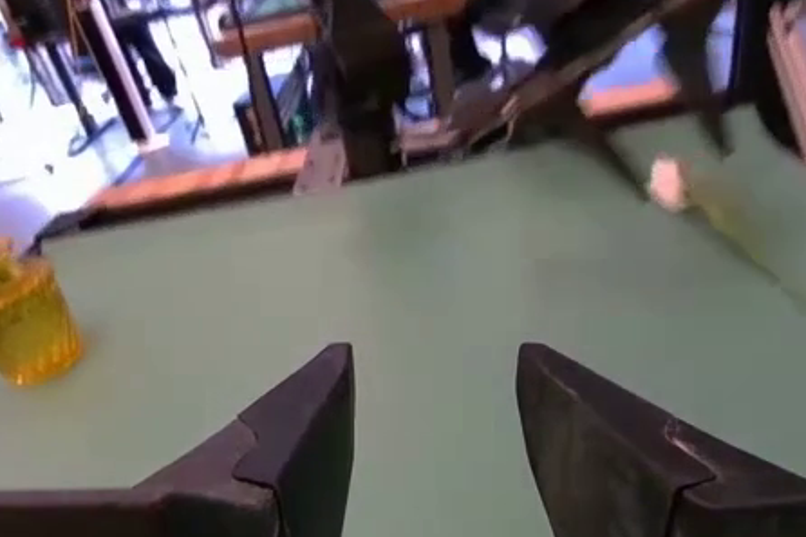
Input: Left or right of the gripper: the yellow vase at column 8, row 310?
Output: Left!
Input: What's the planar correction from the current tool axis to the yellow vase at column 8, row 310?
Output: It's 0.271 m to the left and 0.107 m down.
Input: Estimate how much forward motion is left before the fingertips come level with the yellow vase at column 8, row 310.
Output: Close to 0.272 m.
